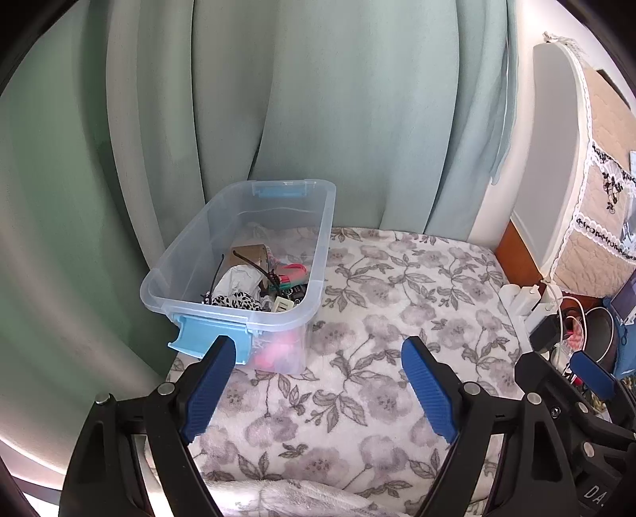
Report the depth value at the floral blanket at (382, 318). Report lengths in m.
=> About 0.376 metres from the camera.
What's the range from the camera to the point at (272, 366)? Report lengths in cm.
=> Close to 29.0 centimetres.
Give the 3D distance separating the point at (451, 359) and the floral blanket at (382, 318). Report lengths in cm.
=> ~13.1 centimetres
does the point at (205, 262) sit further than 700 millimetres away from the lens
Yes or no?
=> No
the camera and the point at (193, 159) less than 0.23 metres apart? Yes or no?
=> No
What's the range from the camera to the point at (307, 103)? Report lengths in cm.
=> It's roughly 33.9 centimetres from the lens.
